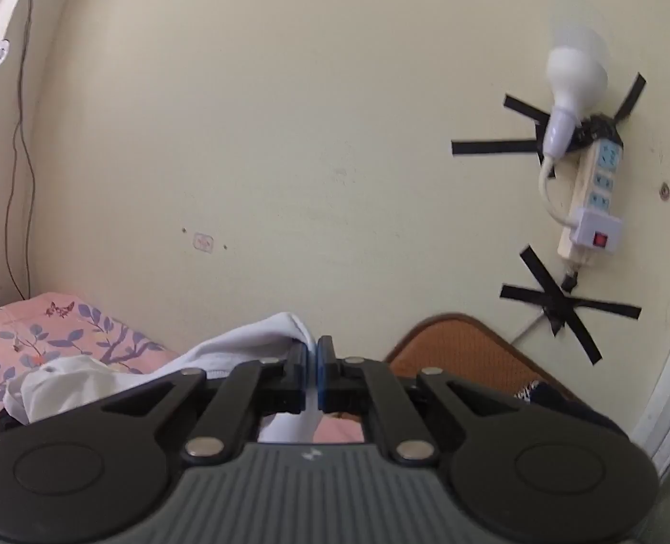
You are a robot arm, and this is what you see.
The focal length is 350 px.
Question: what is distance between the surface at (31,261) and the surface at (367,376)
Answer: Just about 96.1 centimeters.

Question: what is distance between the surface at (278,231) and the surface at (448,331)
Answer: Just about 27.9 centimeters.

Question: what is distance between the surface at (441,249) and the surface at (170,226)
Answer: Just about 45.0 centimeters.

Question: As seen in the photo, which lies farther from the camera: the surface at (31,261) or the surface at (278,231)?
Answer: My answer is the surface at (31,261).

